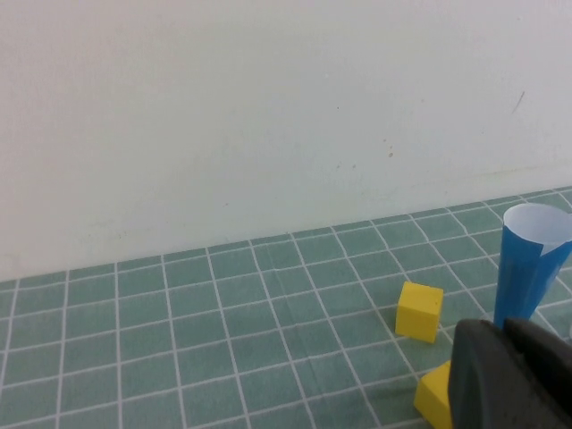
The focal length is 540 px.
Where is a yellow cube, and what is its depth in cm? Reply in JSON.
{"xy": [420, 304], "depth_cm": 52.2}
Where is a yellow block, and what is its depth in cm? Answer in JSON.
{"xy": [432, 397], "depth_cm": 43.6}
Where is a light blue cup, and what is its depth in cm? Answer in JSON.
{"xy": [537, 230], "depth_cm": 46.7}
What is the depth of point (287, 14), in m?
0.54
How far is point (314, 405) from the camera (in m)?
0.47
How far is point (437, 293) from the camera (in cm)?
53.4
